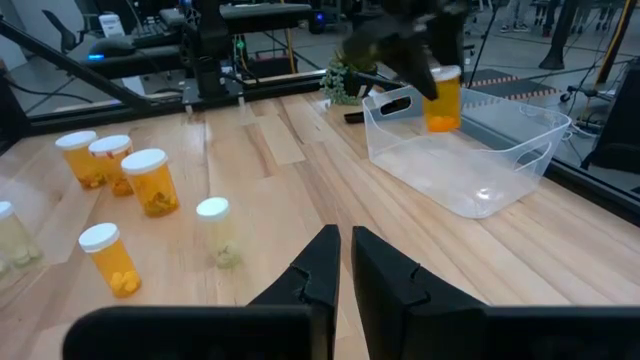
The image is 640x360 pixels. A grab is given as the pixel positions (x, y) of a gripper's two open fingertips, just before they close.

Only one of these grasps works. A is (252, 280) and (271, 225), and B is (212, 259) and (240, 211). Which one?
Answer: B

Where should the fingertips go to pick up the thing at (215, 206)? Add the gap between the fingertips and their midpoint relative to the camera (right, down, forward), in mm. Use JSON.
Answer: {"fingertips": [[192, 241], [246, 224]], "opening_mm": 49, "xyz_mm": [-88, 46, 291]}

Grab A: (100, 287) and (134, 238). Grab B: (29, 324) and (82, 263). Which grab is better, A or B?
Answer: A

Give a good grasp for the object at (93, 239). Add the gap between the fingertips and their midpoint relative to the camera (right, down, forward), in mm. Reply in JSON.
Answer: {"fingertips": [[80, 277], [142, 246]], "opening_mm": 49, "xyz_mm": [-170, 66, 266]}

